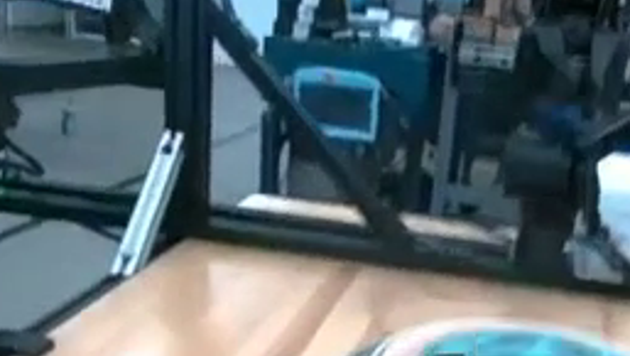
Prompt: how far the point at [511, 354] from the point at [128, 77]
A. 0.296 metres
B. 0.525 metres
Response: B. 0.525 metres

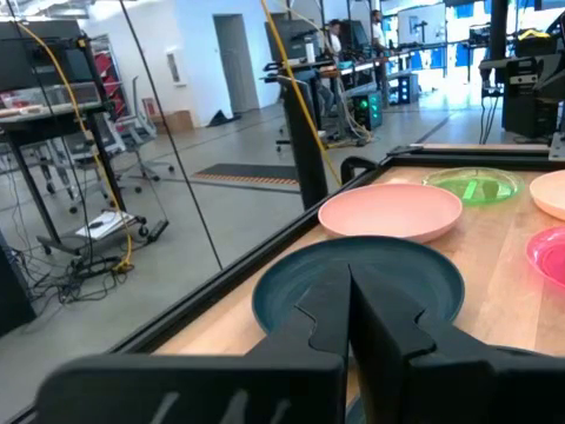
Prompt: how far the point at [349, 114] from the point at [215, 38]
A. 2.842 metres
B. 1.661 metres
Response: A. 2.842 metres

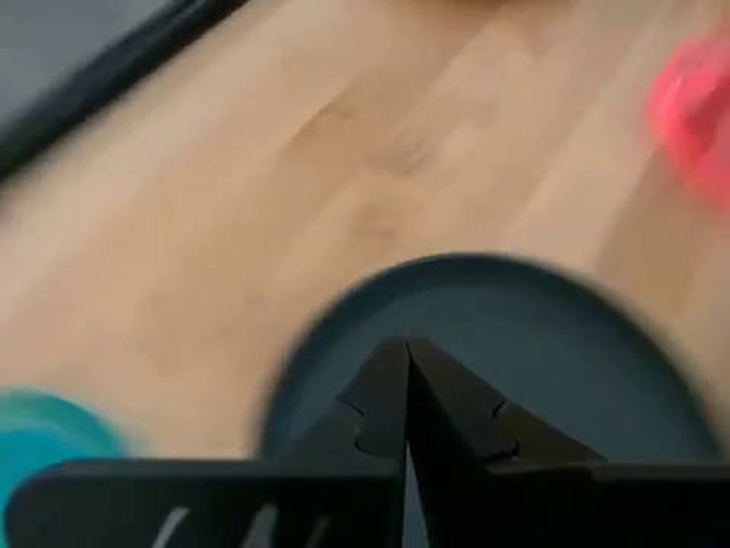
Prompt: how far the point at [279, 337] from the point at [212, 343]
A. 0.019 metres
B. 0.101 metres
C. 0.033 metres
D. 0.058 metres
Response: C. 0.033 metres

